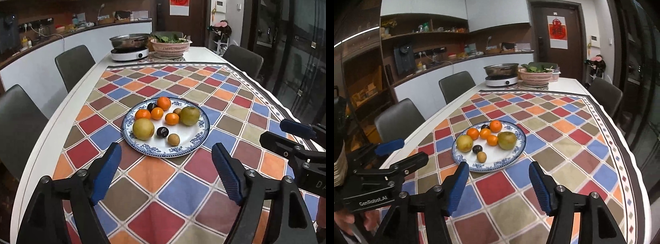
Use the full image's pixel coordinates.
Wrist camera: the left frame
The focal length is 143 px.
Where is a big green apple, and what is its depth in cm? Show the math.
Location: (190, 116)
Opposite edges: (185, 125), (193, 106)
Span in pixels = √((193 − 185)² + (125 − 106)²) = 21 px
True span ≈ 4.9 cm
Depth = focal length × true span ÷ span in pixels = 143 × 4.9 ÷ 21 = 33.4 cm
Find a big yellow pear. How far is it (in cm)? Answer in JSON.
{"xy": [143, 129], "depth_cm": 29.3}
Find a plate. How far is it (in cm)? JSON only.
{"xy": [200, 133], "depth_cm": 32.2}
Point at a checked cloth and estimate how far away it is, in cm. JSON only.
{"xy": [186, 183], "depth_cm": 23.1}
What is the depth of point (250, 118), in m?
0.38
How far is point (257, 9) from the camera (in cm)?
129.0
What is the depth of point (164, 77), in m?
0.61
